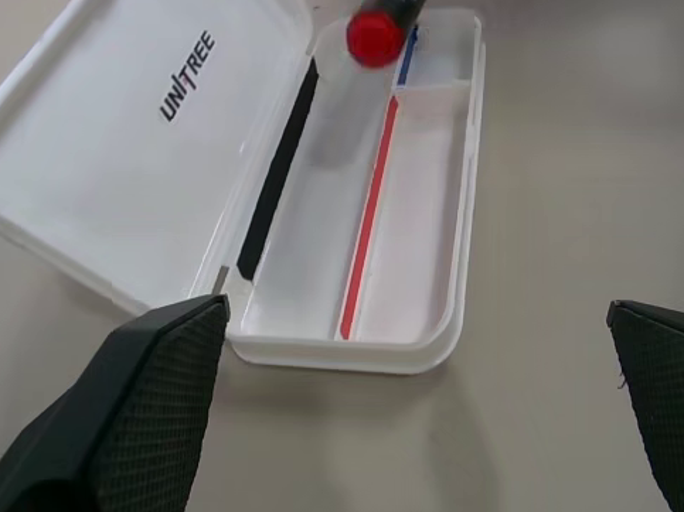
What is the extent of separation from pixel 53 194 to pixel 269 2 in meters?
0.154

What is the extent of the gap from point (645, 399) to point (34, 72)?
19.3cm

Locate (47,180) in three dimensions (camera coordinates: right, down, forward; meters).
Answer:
(-0.091, -0.023, 0.178)

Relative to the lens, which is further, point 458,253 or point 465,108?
point 465,108

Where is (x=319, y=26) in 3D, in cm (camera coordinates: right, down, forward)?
(-1.3, -13.3, 32.7)

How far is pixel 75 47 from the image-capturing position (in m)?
0.196

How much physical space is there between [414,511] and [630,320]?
0.379 feet

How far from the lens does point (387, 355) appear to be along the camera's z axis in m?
0.189

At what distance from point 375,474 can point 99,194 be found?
13.3cm

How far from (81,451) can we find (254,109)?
21.6 centimetres

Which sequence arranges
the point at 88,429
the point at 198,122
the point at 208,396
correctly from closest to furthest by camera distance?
the point at 88,429, the point at 208,396, the point at 198,122

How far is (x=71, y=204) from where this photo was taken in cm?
18.2

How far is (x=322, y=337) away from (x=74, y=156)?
107 millimetres

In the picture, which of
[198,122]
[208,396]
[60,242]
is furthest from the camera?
[198,122]

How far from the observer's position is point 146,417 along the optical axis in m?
0.070

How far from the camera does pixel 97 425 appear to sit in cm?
6.2

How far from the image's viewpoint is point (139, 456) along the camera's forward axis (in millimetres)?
68

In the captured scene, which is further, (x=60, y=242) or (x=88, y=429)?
(x=60, y=242)

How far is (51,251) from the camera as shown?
174 mm

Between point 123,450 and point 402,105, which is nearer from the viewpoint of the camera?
point 123,450

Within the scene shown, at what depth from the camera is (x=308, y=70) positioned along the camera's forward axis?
0.288 meters

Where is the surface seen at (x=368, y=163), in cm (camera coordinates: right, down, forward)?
(1.3, -4.5, 27.1)

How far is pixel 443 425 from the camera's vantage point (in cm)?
19.1
